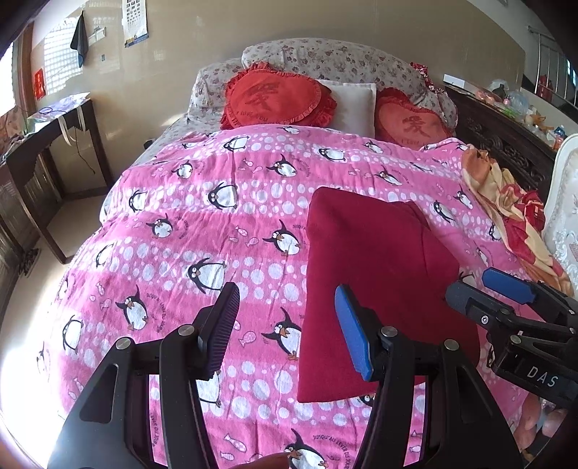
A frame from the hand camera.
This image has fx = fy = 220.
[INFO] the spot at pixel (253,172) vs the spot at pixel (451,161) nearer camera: the spot at pixel (253,172)
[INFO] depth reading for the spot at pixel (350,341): 8.6 centimetres
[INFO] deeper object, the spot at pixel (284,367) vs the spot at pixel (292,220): the spot at pixel (292,220)
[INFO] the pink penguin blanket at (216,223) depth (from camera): 32.8 centimetres
